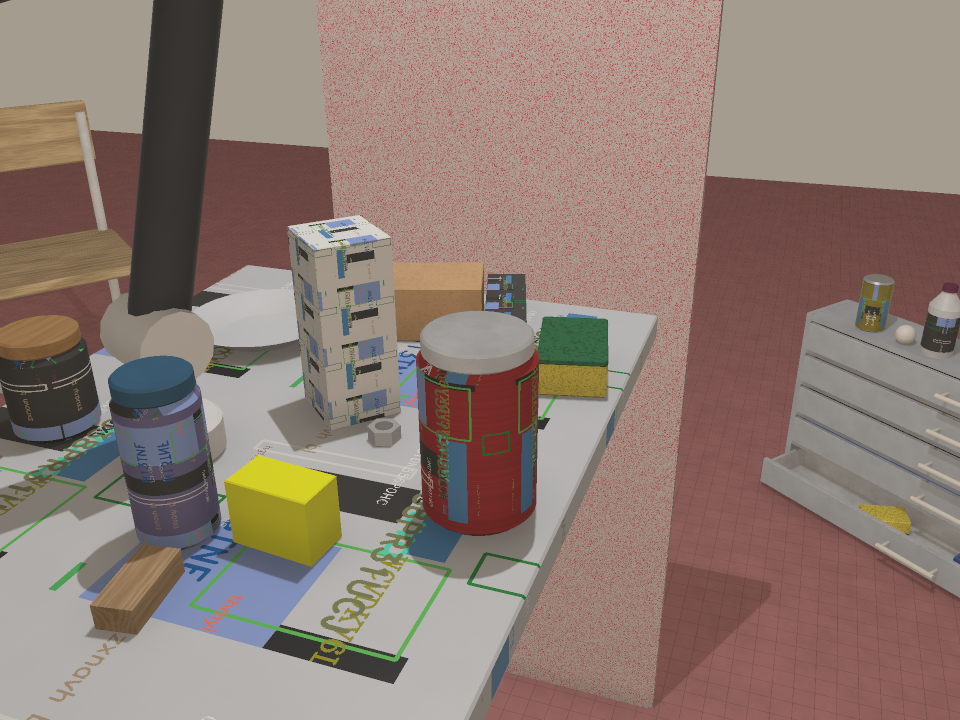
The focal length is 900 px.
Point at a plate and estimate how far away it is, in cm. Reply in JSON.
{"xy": [253, 320], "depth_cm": 104.1}
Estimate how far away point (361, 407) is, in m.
0.82
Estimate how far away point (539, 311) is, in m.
1.07
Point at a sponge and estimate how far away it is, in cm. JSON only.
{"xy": [573, 357], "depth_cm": 86.1}
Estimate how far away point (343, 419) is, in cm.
82.0
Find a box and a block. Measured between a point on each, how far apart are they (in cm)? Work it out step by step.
Box: pixel (346, 319), depth: about 78.3 cm
Block: pixel (284, 509), depth: about 63.2 cm
Offset across the image: about 14.1 cm
Depth offset = 78.3 - 63.2 = 15.1 cm
Straight-line distance = sqrt(offset across the image^2 + depth offset^2) = sqrt(14.1^2 + 15.1^2) = 20.7 cm
